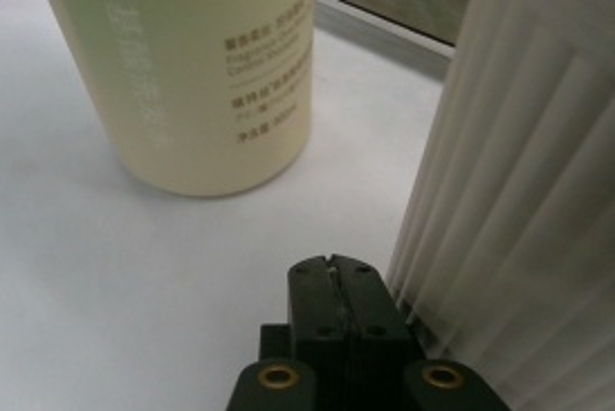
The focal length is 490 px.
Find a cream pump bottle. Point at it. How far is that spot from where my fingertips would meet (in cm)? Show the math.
Where the fingertips would meet: at (324, 297), depth ≈ 11.2 cm
Cream pump bottle: at (194, 66), depth ≈ 12.9 cm
Ahead = object depth - fingertip depth = 12.9 - 11.2 = 1.7 cm
Right of the fingertips ≈ -3.3 cm
Down from the fingertips ≈ -6.0 cm
Total distance = √(ahead² + right² + down²) = √(1.7² + (-3.3)² + (-6.0)²) = 7.1 cm
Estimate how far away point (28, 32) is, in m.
0.23
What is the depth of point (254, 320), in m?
0.15
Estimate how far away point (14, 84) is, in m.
0.21
